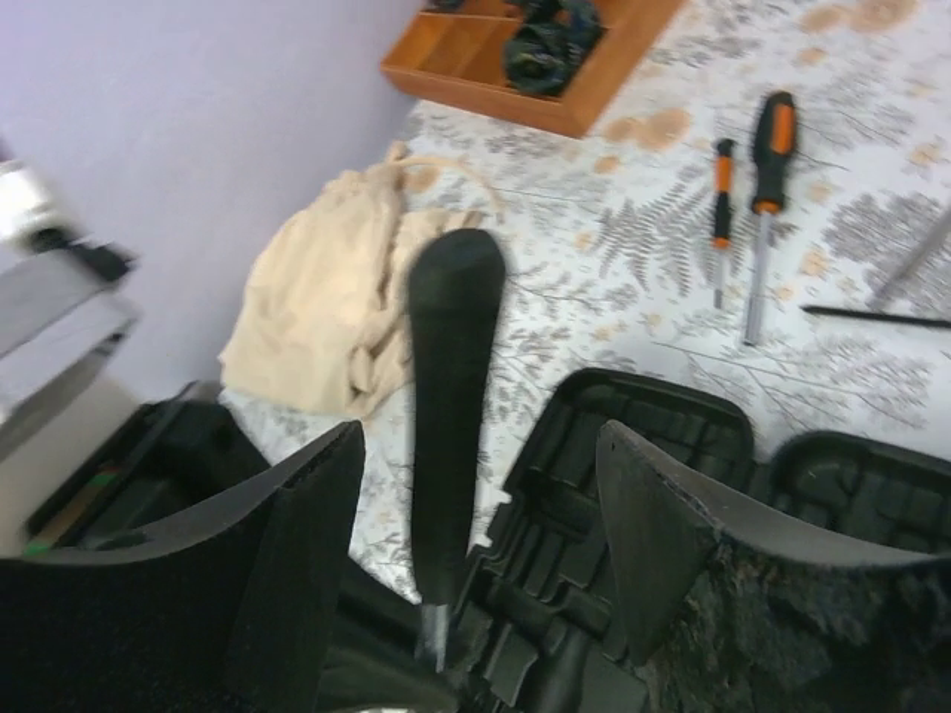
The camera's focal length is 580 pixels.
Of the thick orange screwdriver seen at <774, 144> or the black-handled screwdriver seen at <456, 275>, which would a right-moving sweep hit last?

The thick orange screwdriver.

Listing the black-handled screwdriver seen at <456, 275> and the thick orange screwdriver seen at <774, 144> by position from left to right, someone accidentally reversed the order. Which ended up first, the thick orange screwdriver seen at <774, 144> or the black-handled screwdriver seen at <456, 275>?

The thick orange screwdriver.

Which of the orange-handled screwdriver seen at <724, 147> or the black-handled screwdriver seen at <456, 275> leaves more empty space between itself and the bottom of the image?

The orange-handled screwdriver.

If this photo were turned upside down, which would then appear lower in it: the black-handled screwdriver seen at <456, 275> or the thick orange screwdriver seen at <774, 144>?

The thick orange screwdriver.

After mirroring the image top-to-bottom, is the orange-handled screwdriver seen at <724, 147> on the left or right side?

Right.

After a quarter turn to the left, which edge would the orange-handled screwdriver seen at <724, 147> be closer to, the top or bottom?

Top.

